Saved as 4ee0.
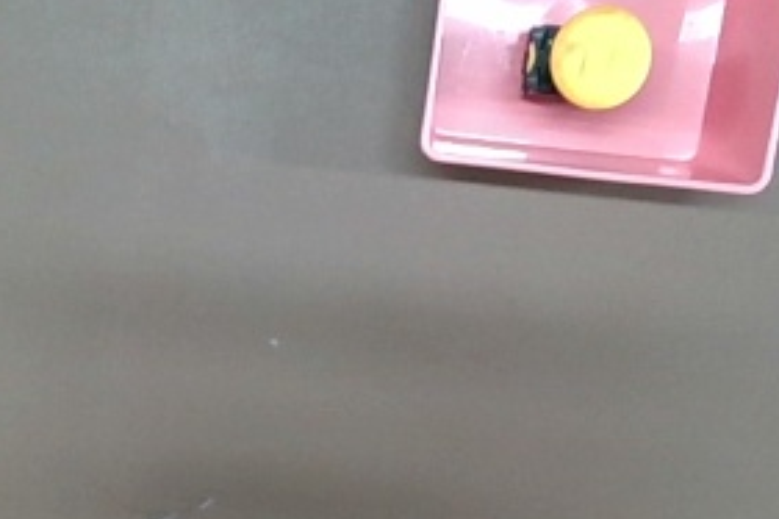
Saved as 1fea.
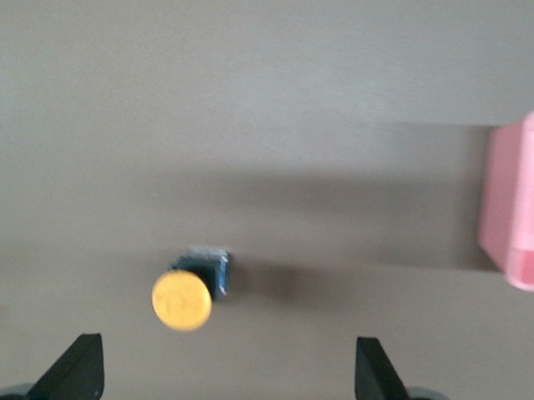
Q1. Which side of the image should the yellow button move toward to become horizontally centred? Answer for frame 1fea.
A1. right

